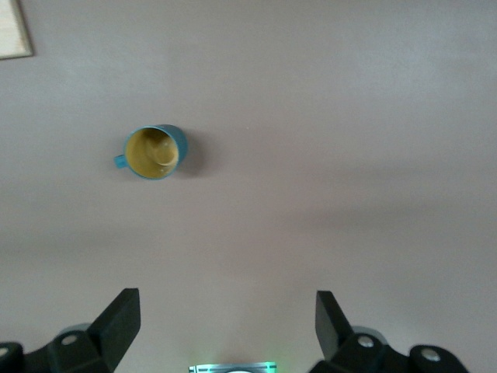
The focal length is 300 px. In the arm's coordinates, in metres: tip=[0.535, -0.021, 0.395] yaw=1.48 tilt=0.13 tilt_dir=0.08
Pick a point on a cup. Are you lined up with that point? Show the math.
Cup: at (156, 149)
Where the gripper would land: (237, 169)
Offset right in the picture ≈ -0.142 m
Offset up in the picture ≈ 0.038 m
Picture right, in the arm's axes = (cos(yaw), sin(yaw)) = (cos(1.48), sin(1.48)) = (0.091, 0.996)
Picture up, in the arm's axes = (-sin(yaw), cos(yaw)) = (-0.996, 0.091)
Move = offset right * picture right + offset up * picture up = -0.142 * (0.091, 0.996) + 0.038 * (-0.996, 0.091) = (-0.051, -0.138) m
New position = tip + move = (0.535, -0.021) + (-0.051, -0.138) = (0.484, -0.159) m
Distance to move = sqrt((-0.051)^2 + (-0.138)^2) = 0.147 m
Lined up (within 0.02 m)? 0.147 >= 0.02, so no
